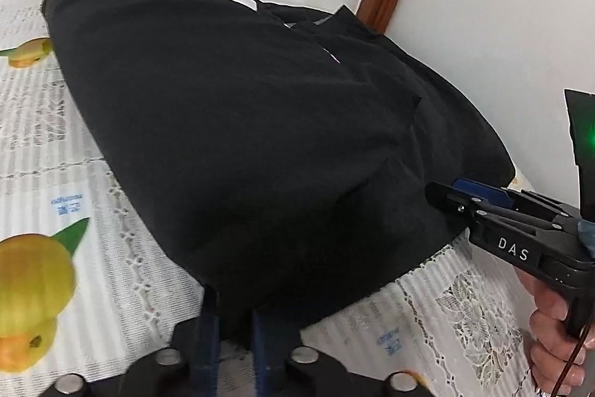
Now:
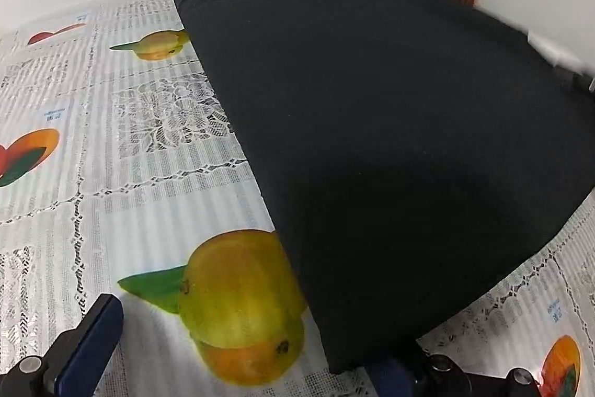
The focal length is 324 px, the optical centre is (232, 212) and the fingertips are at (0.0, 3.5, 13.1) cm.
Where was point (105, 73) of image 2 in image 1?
out of view
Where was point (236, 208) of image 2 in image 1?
[27, 213]
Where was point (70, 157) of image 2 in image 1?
out of view
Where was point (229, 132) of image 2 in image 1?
[48, 141]
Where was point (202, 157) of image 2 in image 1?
[17, 164]
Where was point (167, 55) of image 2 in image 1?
[31, 63]
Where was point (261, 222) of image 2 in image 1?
[47, 226]
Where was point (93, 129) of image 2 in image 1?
out of view
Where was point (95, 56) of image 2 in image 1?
out of view
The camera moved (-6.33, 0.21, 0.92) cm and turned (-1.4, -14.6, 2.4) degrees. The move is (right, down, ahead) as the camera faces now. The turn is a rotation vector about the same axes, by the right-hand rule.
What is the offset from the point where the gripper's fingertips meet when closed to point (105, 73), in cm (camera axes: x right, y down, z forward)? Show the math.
Match in image 1: out of view, so can't triangulate
Estimated depth ≈ 22.7 cm
Right of the camera ≈ -10.1 cm
Down from the camera ≈ -11.1 cm
Offset = (right, down, depth) - fingertips = (-10.1, -11.1, 22.7) - (0.0, 3.5, 13.1) = (-10.1, -14.6, 9.6) cm
Would closing now pinch that exact spot? no
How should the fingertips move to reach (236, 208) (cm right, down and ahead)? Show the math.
Match in image 1: (27, 213)
Lens distortion: too large to triangulate
Estimated depth ≈ 14.5 cm
Right of the camera = (x - centre x) × depth / focal length = (236 - 232) × 14.5 / 324 = 0.2 cm
Down from the camera = (y - centre y) × depth / focal length = (208 - 212) × 14.5 / 324 = -0.2 cm
Offset = (right, down, depth) - fingertips = (0.2, -0.2, 14.5) - (0.0, 3.5, 13.1) = (0.2, -3.7, 1.4) cm
Would closing now pinch that exact spot? no
